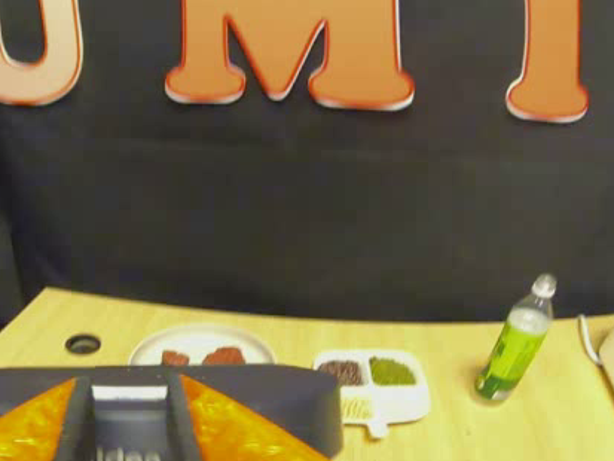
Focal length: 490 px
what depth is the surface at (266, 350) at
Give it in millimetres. approximately 679 millimetres
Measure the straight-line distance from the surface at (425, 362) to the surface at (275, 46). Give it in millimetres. approximately 570 millimetres
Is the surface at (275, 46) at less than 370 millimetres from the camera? no
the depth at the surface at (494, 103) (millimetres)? approximately 656 millimetres
